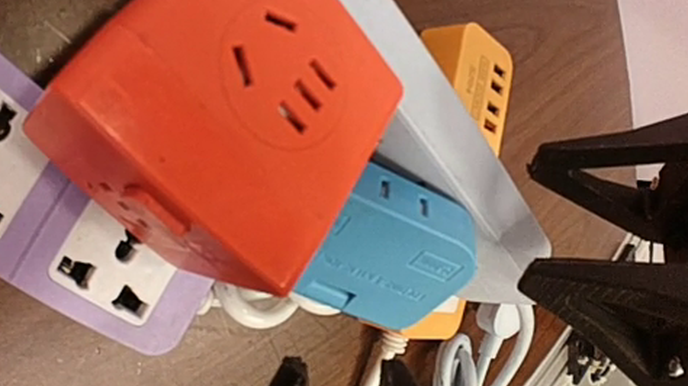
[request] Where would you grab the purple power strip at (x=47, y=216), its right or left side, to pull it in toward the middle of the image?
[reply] right
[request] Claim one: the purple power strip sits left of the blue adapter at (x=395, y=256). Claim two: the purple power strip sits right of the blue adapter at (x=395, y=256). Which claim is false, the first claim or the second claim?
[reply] the second claim
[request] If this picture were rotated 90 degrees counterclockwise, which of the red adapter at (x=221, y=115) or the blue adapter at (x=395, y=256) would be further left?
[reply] the red adapter
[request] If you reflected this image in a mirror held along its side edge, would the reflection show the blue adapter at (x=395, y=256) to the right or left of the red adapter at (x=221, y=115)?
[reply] left
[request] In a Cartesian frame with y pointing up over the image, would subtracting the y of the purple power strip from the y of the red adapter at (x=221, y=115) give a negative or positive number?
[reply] positive
